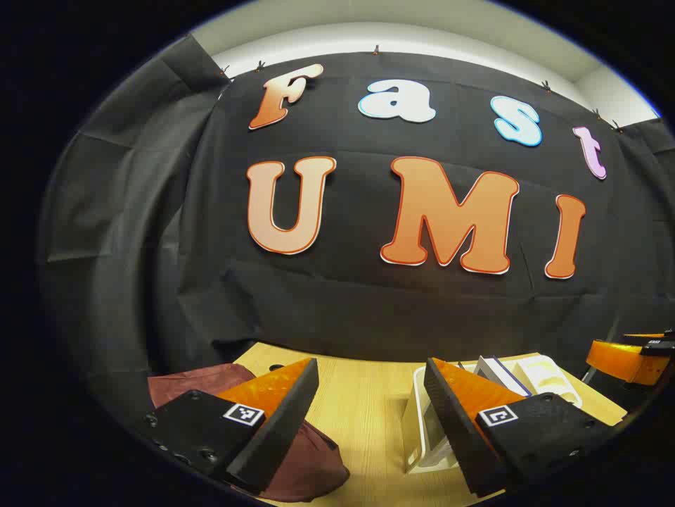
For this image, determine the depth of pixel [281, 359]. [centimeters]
65.3 cm
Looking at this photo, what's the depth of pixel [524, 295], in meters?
0.510 m
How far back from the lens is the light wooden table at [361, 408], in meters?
0.430 m
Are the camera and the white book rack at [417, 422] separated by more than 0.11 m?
yes
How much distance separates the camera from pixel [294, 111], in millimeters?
621 mm
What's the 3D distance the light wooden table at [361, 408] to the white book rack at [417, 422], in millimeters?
233 mm
